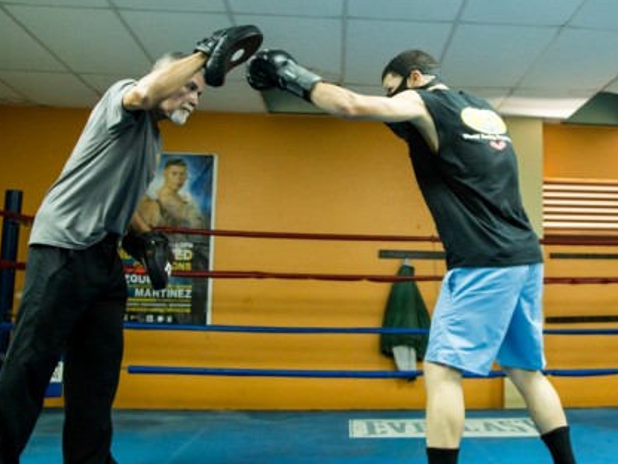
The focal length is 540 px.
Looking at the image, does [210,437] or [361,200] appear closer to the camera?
[210,437]

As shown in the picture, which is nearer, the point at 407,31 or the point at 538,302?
the point at 538,302

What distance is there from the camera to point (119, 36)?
9.79ft

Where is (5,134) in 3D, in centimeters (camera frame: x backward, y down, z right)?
(-401, -69, -215)

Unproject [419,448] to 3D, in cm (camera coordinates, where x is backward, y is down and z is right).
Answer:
(-215, 89, 46)

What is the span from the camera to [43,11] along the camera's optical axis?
109 inches

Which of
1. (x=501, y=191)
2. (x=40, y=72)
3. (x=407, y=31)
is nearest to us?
(x=501, y=191)

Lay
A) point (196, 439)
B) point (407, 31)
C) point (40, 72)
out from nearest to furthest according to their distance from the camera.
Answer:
point (196, 439), point (407, 31), point (40, 72)

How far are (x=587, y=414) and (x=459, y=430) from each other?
2120 millimetres

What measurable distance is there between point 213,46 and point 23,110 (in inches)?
125

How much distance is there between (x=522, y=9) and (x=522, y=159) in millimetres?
1471

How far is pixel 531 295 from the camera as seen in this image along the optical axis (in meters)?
1.41

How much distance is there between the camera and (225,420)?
2.87 metres

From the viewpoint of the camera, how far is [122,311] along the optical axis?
67.0 inches

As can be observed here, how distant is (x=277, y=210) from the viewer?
12.8 feet

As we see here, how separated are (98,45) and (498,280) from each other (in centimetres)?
266

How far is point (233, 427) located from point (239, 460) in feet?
2.28

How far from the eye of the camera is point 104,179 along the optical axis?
156 centimetres

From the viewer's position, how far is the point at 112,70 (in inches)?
133

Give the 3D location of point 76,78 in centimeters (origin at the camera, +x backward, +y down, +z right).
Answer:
(-350, -96, -144)

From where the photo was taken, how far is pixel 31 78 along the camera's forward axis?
3.52m

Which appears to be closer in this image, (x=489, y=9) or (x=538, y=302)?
(x=538, y=302)

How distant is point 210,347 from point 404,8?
2478 mm
